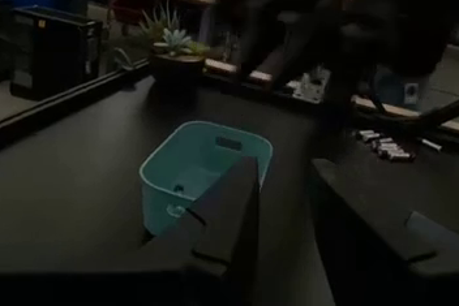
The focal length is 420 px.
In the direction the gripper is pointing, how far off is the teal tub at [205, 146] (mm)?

348 millimetres

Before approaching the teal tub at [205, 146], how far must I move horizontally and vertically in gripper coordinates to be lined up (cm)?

Left by 5.6 centimetres, down by 16.0 centimetres

